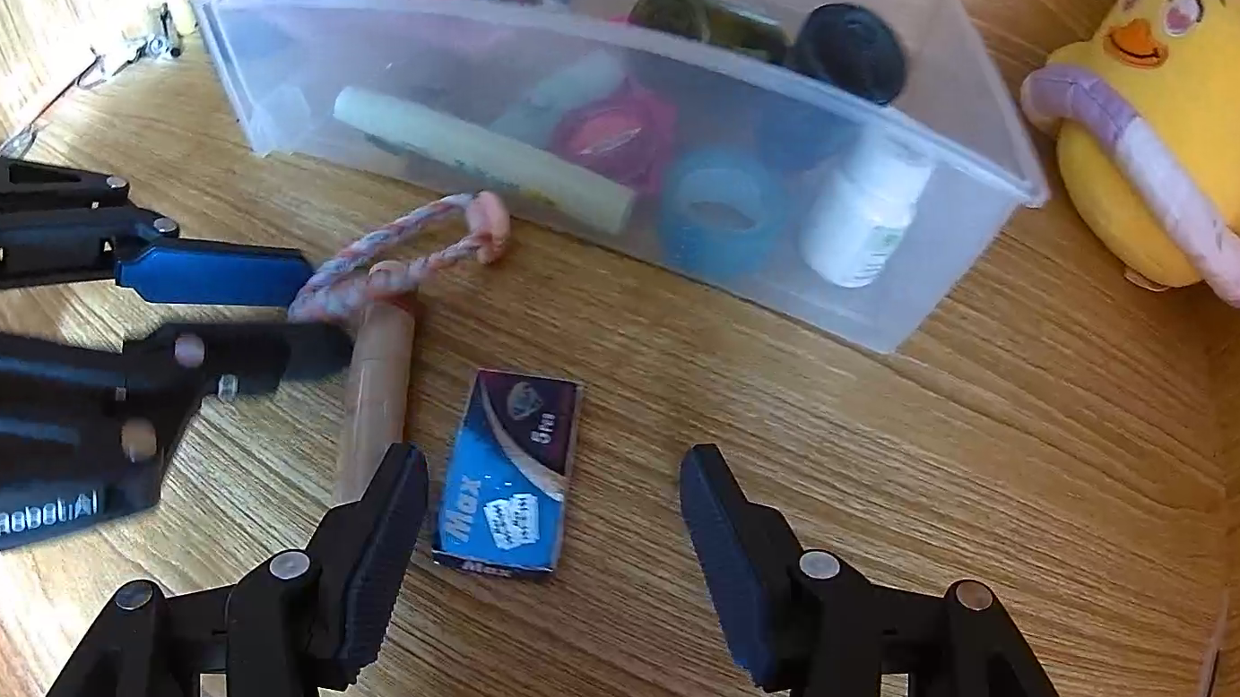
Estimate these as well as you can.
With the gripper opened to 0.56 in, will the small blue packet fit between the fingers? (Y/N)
N
